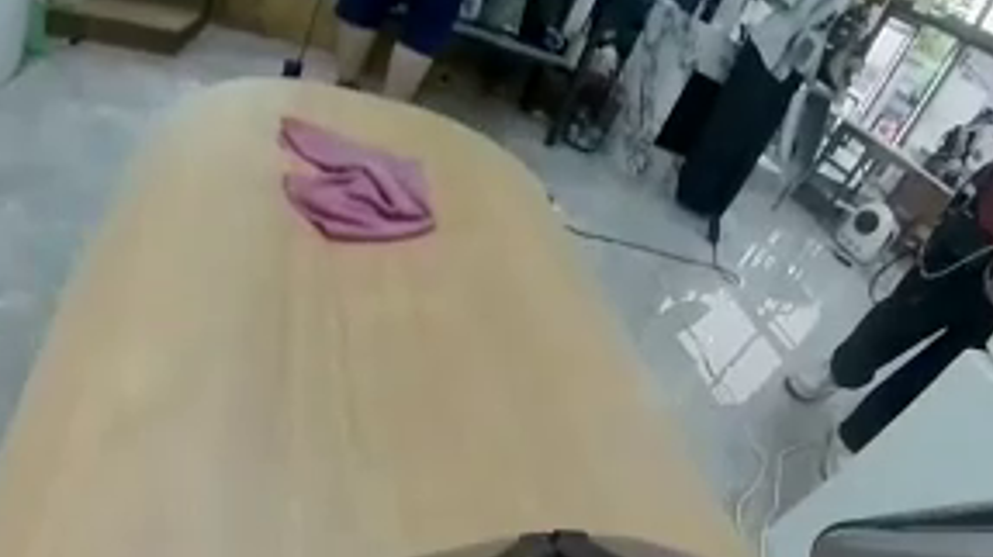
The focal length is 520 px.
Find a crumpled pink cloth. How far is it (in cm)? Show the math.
Location: (354, 185)
Edges: (293, 170), (433, 222)
Span in the image = √((433 − 293)² + (222 − 170)²) = 149 px
Real span ≈ 15.7 cm
Distance from the camera = focal length × real span ÷ span in the image = 520 × 15.7 ÷ 149 = 54.8 cm
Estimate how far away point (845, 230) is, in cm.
336.0
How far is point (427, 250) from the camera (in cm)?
51.4
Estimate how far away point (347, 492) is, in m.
0.287
